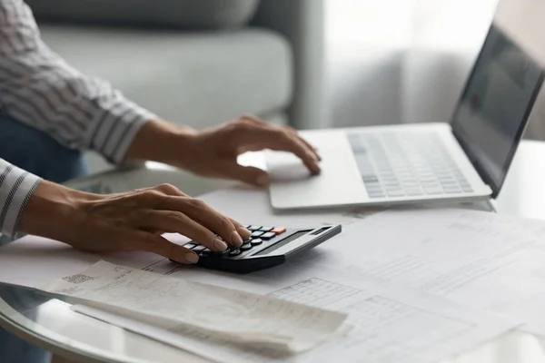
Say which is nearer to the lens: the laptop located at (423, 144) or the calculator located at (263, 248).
the calculator

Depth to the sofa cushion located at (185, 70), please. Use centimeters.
190.7 cm

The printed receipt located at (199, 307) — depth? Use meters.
0.938 m

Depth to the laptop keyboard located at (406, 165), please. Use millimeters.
1237 mm

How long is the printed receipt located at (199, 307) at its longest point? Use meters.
0.204 m

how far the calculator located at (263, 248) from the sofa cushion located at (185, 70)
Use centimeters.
92.8 cm

